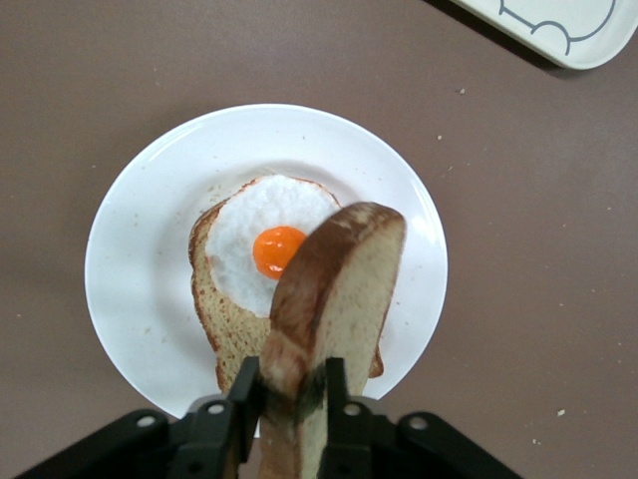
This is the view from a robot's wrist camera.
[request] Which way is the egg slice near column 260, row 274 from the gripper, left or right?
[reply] Left.
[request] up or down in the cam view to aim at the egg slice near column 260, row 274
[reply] Up.
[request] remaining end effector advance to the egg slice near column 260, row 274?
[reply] Roughly 0.080 m.
